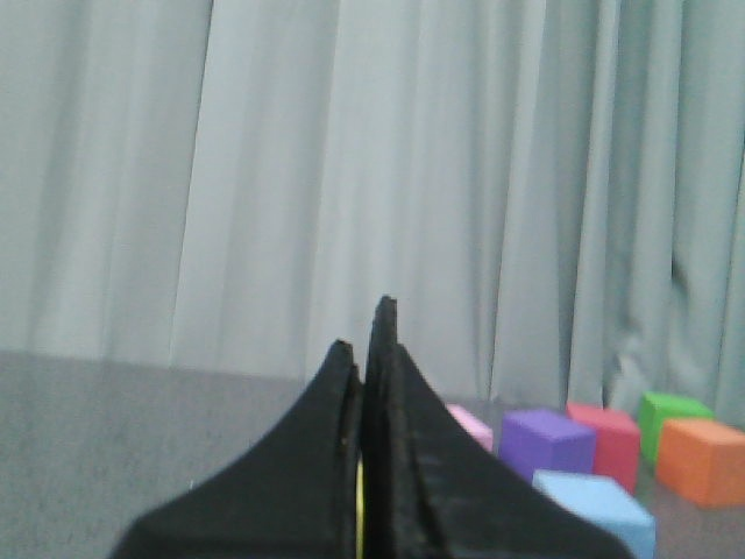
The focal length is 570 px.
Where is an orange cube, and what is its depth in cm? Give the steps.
Position in the image: (702, 451)
Opposite edges: (700, 419), (700, 506)
Span in the image = 506 - 419 = 87 px
True span ≈ 8.4 cm
Depth = focal length · true span / span in the image = 570 · 8.4 / 87 = 55.0 cm
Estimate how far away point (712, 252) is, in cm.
80.5
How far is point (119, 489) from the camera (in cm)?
43.6
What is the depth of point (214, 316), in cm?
78.0
